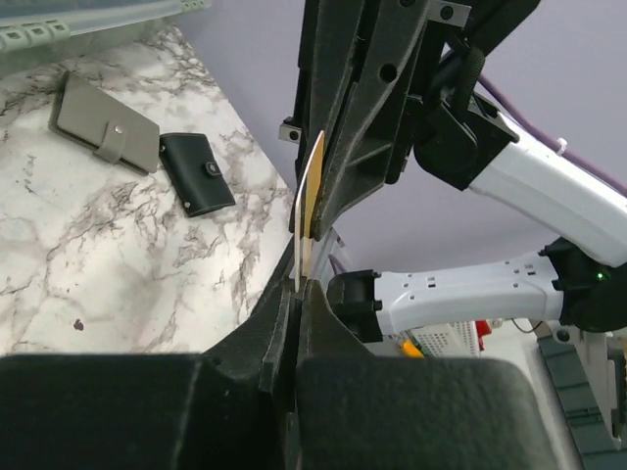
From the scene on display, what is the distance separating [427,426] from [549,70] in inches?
26.55

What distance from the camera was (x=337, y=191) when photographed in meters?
0.168

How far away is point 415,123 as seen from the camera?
20.8 cm

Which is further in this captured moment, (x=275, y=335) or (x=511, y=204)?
(x=511, y=204)

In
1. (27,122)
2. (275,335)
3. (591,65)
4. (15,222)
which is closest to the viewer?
(275,335)

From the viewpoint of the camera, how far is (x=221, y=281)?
47.4 cm

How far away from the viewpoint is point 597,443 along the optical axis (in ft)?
6.544

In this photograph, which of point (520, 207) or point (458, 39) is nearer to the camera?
point (458, 39)

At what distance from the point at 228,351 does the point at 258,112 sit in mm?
668

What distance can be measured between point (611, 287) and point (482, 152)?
0.195 metres

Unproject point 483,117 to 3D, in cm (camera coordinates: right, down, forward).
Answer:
(12.4, -9.1, 28.3)

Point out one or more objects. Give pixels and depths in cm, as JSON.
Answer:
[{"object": "grey wallet", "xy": [103, 121], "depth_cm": 38.7}, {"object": "small black pouch", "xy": [197, 171], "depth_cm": 47.8}]

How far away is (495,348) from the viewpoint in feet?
8.601

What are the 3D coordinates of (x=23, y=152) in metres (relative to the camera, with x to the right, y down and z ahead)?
(-0.253, -0.075, 0.327)

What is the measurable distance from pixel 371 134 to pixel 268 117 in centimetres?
52.7

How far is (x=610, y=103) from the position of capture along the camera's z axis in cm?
56.1

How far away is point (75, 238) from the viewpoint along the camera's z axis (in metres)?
0.337

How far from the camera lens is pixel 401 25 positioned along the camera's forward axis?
0.552ft
